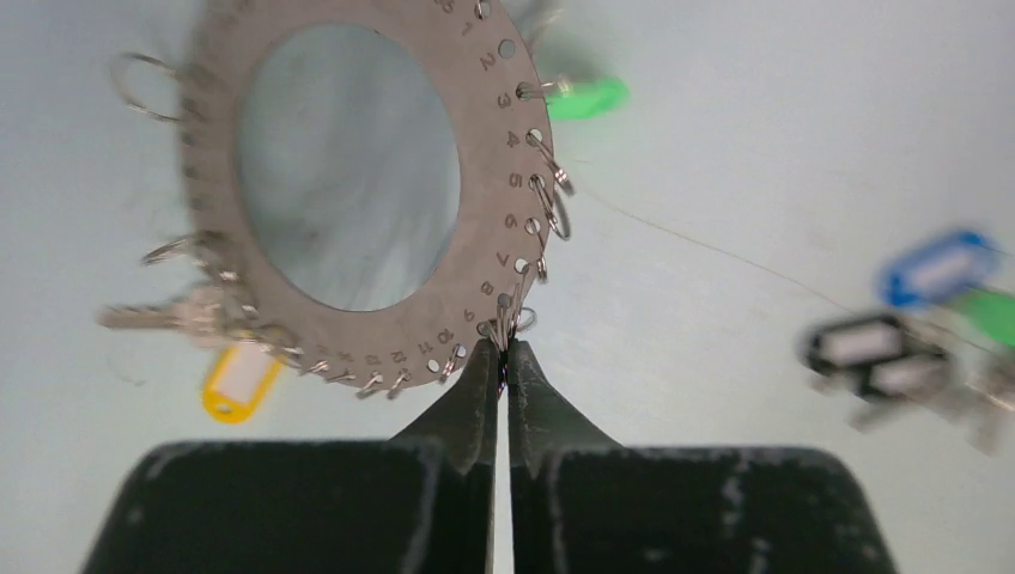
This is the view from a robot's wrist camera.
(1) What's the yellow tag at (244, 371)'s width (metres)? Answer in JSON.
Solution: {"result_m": 0.022}
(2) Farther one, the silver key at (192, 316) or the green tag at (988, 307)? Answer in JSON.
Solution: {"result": "green tag"}
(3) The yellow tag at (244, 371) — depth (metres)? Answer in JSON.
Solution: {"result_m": 0.207}
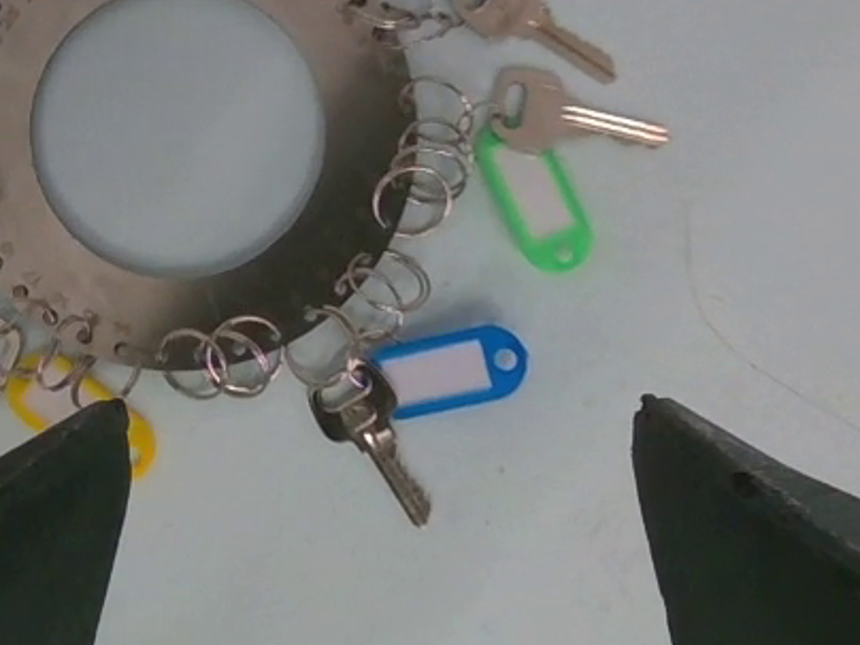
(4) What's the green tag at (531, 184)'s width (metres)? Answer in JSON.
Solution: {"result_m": 0.023}
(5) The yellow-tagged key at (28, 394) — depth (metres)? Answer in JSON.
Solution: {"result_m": 0.266}
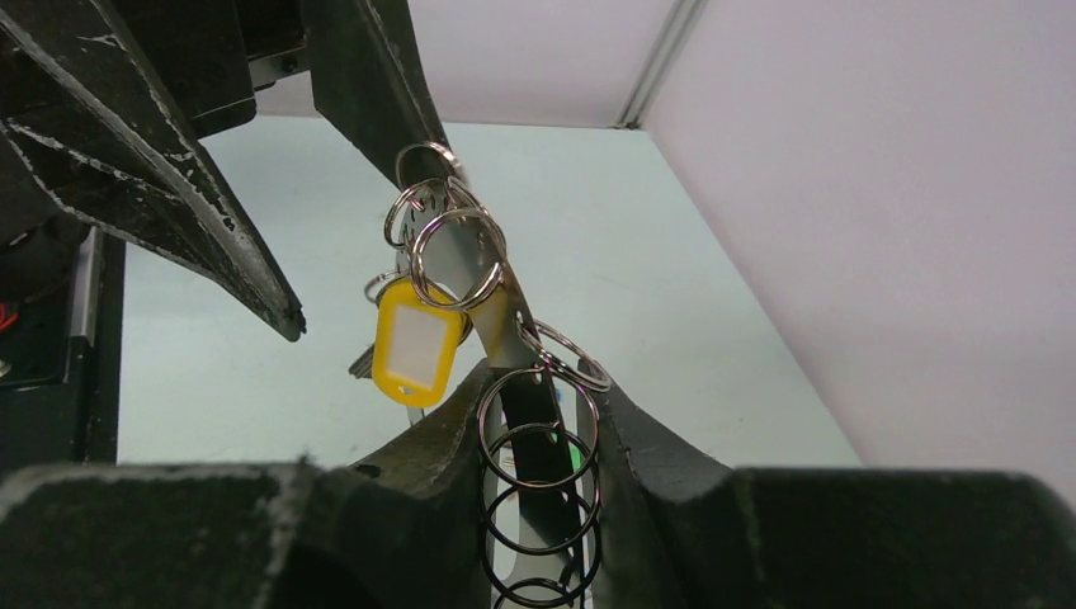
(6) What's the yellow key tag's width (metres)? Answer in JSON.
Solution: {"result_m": 0.021}
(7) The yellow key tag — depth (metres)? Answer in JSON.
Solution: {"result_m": 0.144}
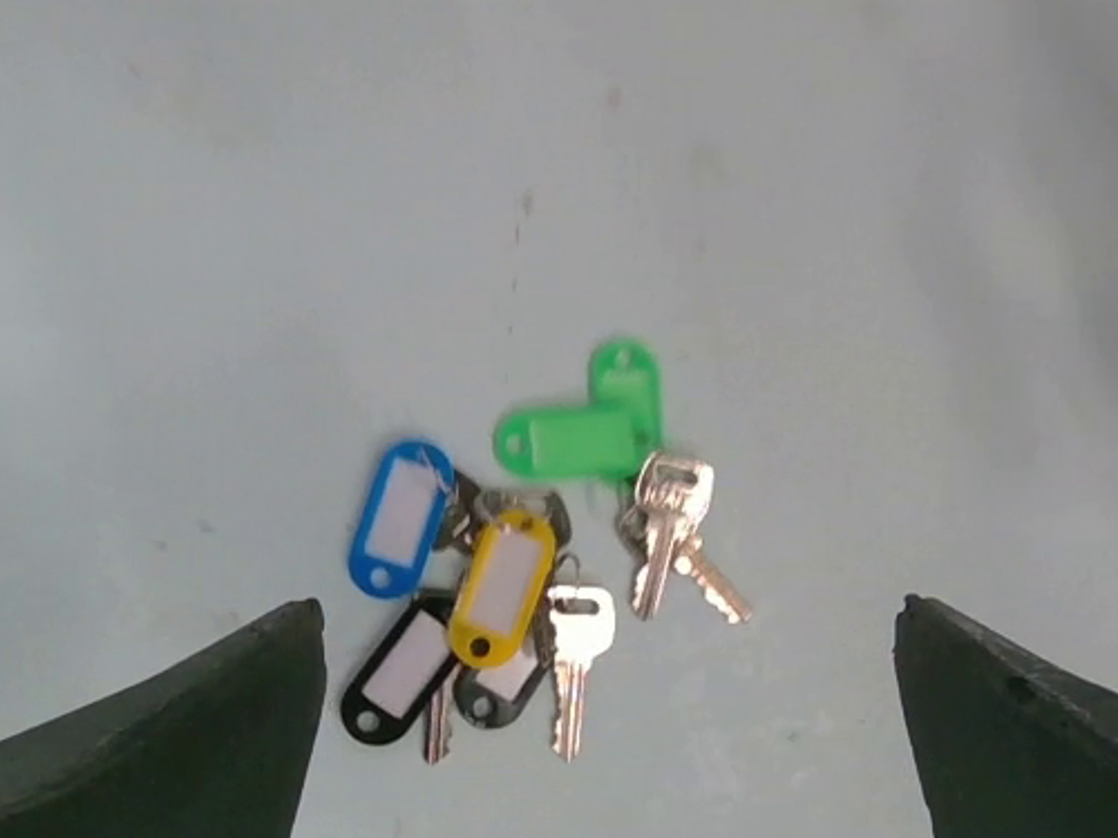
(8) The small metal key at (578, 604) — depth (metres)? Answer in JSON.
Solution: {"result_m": 0.299}
